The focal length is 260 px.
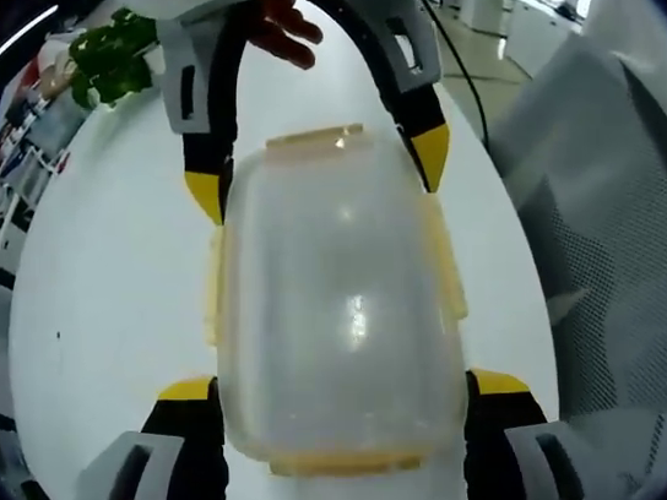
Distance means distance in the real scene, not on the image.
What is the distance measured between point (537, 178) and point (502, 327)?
152mm

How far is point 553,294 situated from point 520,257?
0.187ft

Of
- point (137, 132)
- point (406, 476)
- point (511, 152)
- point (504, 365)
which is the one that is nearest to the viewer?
point (406, 476)

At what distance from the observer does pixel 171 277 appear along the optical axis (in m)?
0.21

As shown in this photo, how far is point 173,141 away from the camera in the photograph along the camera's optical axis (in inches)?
12.06

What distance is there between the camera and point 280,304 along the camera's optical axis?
0.16 meters

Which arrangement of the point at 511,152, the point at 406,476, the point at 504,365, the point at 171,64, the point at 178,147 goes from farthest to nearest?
the point at 178,147, the point at 511,152, the point at 504,365, the point at 406,476, the point at 171,64

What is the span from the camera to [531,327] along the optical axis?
0.15 meters

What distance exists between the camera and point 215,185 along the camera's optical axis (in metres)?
0.13

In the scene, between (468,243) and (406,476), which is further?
(468,243)

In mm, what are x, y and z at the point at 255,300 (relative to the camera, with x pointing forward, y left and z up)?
(160, 50, -32)

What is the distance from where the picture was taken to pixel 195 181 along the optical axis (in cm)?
12.6

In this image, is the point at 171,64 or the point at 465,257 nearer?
the point at 171,64

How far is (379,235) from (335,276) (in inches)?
1.50

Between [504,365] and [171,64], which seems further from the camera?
[504,365]

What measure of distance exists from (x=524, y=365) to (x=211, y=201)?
0.789 feet

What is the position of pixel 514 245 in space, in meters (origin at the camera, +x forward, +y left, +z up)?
(0.180, -0.151, 0.005)

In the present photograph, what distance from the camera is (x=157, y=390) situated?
0.549ft

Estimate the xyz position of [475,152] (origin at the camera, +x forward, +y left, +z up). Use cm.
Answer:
(22.4, -14.3, 10.0)

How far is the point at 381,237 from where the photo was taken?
0.539 ft

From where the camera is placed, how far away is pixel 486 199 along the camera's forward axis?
0.20m

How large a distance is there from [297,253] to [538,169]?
0.24m

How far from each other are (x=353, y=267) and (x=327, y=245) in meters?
0.02
